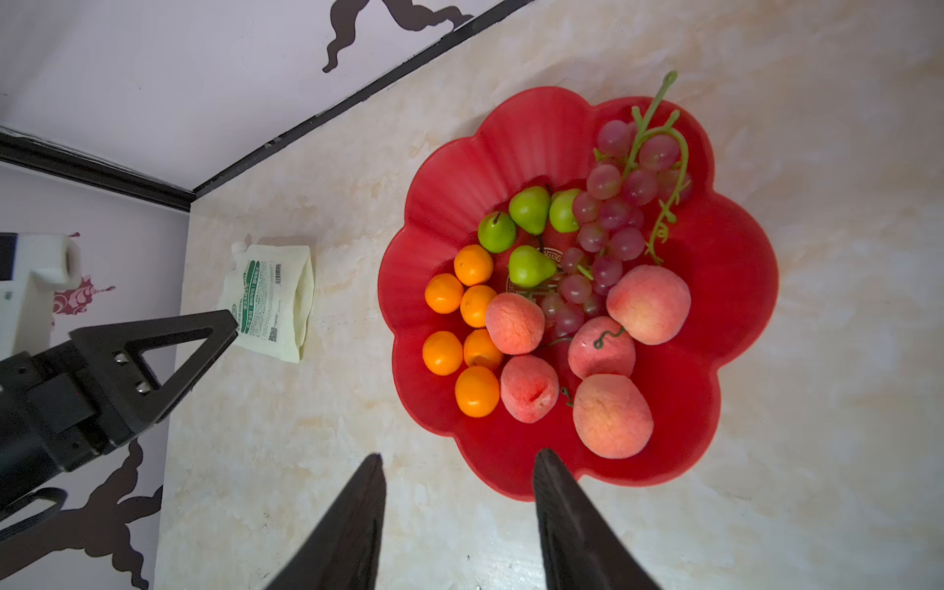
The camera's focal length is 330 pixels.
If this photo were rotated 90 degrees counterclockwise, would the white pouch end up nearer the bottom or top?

bottom

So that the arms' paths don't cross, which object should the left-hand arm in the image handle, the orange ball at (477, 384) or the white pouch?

the white pouch

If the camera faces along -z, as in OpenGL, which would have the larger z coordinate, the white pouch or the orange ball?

the orange ball

